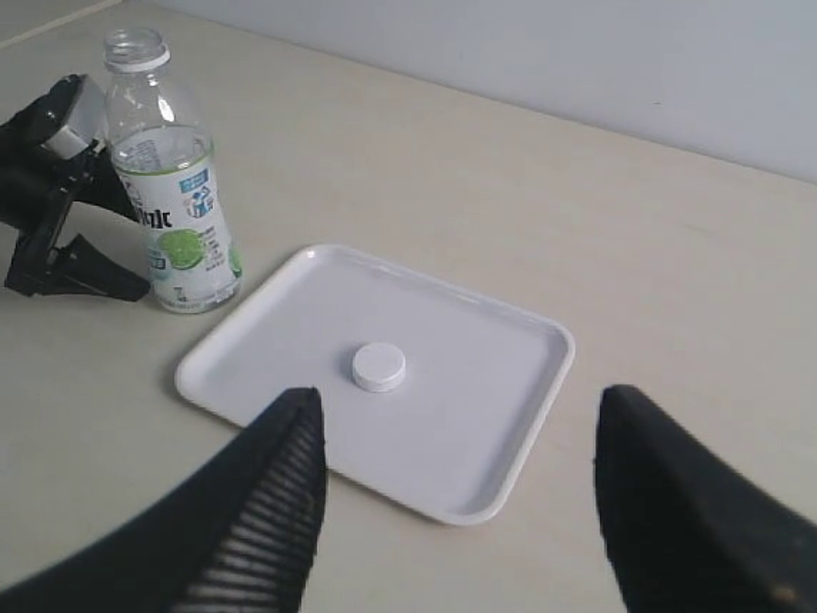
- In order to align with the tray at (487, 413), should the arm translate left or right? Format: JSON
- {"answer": "right"}
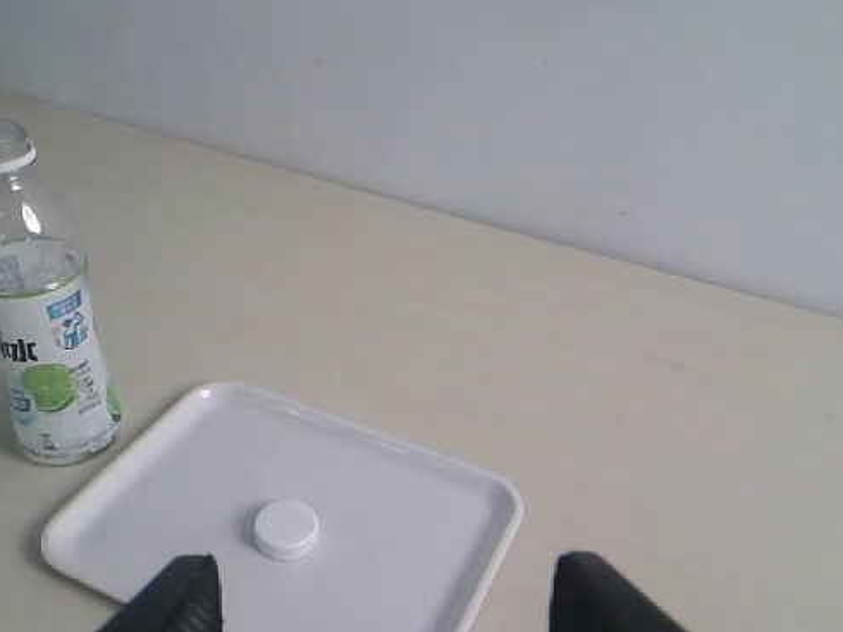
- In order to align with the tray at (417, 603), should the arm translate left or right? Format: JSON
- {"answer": "right"}
